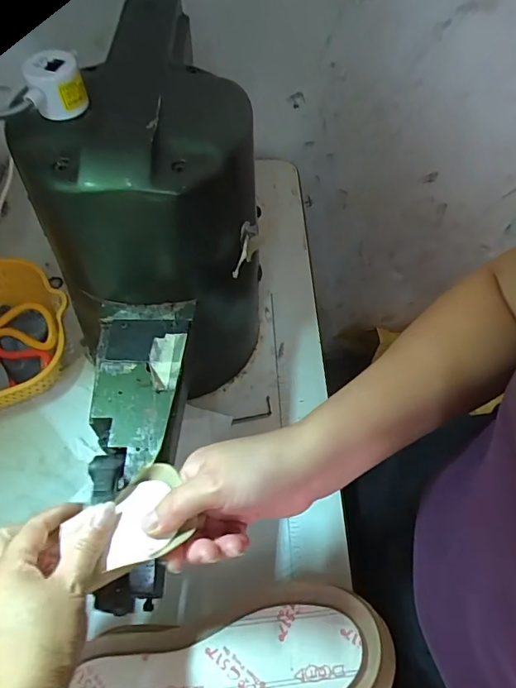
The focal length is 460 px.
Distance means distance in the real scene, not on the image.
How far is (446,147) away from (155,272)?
0.718 metres

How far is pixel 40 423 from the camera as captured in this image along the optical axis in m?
0.569

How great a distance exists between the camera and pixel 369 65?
0.752m

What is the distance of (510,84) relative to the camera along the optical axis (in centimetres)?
78.7

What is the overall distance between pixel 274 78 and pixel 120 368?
2.006 ft

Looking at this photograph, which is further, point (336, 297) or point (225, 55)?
point (336, 297)

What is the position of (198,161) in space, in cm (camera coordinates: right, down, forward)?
(-4.6, -14.1, 35.7)

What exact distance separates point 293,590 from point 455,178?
2.820 ft

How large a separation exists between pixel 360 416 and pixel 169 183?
8.78 inches

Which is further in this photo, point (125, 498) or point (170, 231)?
point (170, 231)

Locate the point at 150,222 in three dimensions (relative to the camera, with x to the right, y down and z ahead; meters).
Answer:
(-0.088, -0.100, 0.380)

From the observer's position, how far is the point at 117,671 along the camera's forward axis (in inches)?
14.31

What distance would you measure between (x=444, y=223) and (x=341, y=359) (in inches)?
21.87

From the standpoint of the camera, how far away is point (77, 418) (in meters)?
0.568

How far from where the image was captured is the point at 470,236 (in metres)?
1.072

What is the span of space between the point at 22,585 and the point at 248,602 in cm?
19.6

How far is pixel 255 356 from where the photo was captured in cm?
62.5

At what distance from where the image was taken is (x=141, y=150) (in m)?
0.342

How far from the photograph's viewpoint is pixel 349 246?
1.071 metres

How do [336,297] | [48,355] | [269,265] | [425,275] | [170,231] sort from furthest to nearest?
1. [336,297]
2. [425,275]
3. [269,265]
4. [48,355]
5. [170,231]

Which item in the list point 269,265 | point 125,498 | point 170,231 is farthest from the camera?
point 269,265

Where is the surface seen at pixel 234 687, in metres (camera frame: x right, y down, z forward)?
(-0.018, 0.260, 0.349)

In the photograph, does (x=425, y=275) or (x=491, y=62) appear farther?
(x=425, y=275)
